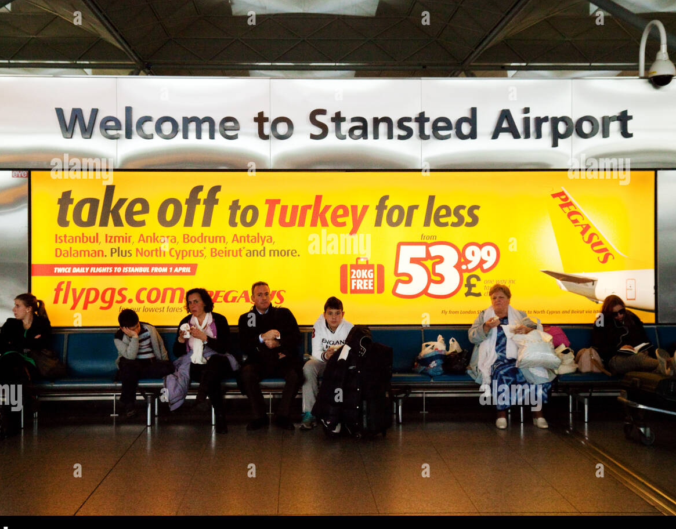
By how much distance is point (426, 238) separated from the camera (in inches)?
300

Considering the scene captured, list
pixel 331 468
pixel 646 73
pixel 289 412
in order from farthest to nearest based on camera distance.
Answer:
pixel 646 73 > pixel 289 412 > pixel 331 468

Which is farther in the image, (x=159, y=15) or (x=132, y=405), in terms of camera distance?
(x=159, y=15)

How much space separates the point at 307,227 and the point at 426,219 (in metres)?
1.38

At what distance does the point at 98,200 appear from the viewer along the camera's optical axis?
7.45 meters

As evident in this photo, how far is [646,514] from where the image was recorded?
409cm

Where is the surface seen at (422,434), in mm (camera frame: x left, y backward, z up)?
(-820, -6319, -1647)

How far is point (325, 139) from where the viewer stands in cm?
752

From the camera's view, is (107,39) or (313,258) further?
(107,39)

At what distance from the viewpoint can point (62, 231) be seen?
741 centimetres

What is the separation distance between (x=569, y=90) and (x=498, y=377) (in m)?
3.46

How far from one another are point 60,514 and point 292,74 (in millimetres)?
11882

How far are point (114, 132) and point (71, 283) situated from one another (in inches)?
69.8

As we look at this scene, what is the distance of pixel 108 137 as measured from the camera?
7421 mm

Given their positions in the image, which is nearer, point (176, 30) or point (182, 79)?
point (182, 79)

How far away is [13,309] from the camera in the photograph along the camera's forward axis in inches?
285

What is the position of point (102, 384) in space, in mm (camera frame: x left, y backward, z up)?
(2377, -6605, -1209)

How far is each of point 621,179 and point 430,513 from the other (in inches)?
201

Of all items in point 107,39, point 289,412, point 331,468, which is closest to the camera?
point 331,468

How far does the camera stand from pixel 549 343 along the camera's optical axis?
665cm

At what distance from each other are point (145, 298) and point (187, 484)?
3192 millimetres

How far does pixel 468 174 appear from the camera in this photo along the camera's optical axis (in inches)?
299

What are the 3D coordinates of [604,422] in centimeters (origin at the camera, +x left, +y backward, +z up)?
(-278, -680, -165)
